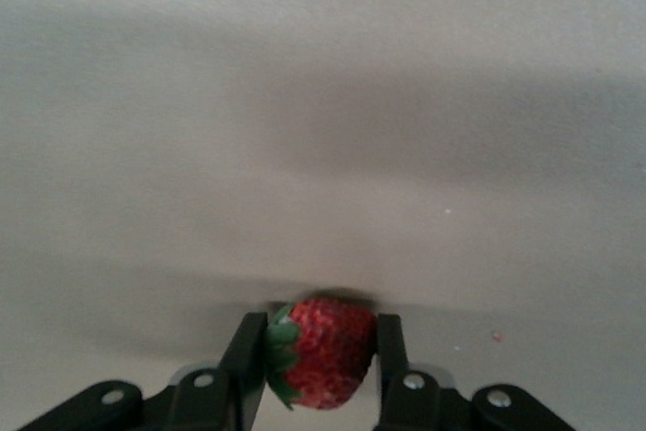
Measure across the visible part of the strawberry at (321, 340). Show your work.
True size ≈ 3.1 cm
Endpoints: (321, 298), (321, 408)
Apparent size = 408 - 298 = 110 px
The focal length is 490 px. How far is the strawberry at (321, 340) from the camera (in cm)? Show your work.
Distance = focal length × true size / apparent size = 490 × 3.1 / 110 = 13.8 cm
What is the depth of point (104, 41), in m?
0.142
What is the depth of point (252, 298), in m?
0.166
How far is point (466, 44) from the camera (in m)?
0.141
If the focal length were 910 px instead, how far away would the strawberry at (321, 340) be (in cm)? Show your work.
Distance = focal length × true size / apparent size = 910 × 3.1 / 110 = 25.6 cm
